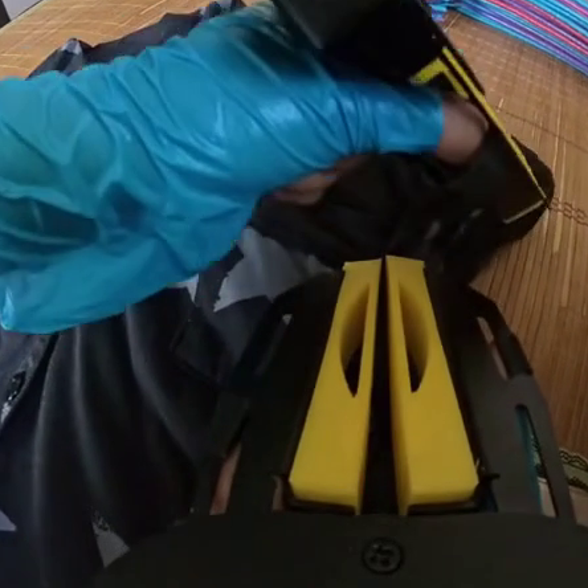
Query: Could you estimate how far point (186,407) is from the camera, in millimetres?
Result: Somewhere near 190 millimetres.
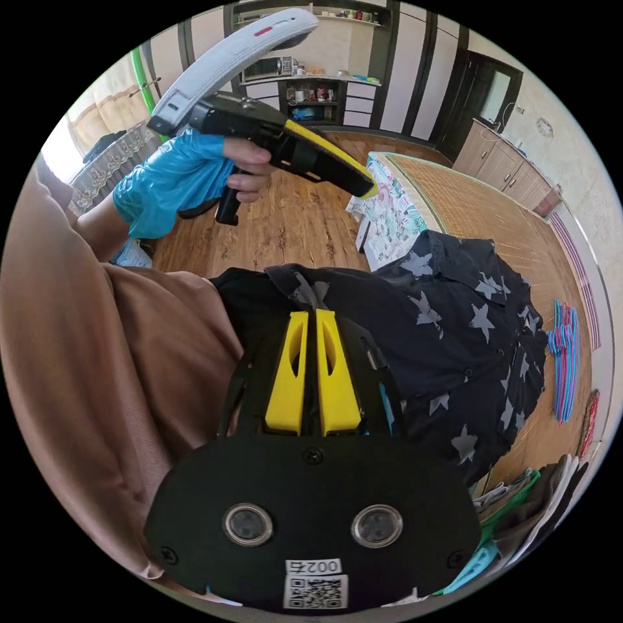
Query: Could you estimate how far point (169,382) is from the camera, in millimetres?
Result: Somewhere near 99 millimetres.
